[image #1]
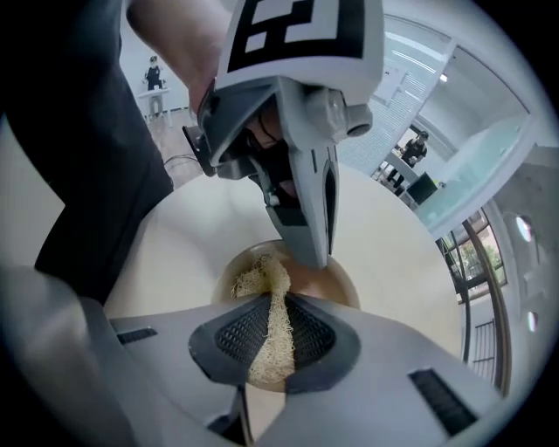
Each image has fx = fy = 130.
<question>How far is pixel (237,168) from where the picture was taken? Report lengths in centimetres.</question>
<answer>approx. 10.9 cm</answer>
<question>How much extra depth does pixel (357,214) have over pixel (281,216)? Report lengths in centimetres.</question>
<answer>approx. 17.0 cm</answer>
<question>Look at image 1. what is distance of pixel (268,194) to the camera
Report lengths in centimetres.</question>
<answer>approx. 10.0 cm</answer>
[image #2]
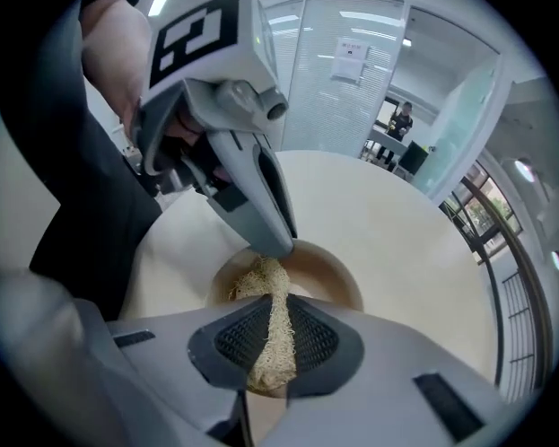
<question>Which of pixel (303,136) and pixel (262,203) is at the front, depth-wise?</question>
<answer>pixel (262,203)</answer>
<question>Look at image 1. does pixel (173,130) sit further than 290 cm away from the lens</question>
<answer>nope</answer>
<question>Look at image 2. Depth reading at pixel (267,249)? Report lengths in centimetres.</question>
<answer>approx. 10.2 cm</answer>
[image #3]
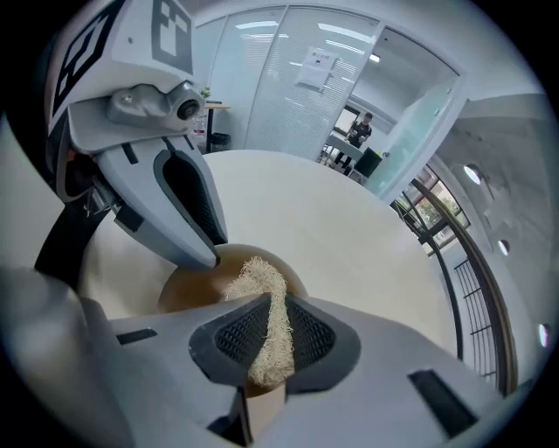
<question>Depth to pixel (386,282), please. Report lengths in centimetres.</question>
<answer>approx. 21.0 cm</answer>
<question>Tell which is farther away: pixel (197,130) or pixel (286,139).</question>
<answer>pixel (197,130)</answer>
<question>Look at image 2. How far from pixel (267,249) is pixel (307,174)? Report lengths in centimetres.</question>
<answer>approx. 27.3 cm</answer>
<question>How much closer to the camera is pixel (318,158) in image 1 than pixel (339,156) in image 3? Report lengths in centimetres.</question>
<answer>270.2 cm</answer>
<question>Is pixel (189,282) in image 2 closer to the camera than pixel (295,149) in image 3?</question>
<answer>yep</answer>
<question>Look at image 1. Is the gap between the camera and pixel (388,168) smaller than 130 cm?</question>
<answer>nope</answer>
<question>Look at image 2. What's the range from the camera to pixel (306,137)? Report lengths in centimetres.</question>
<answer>approx. 145.7 cm</answer>
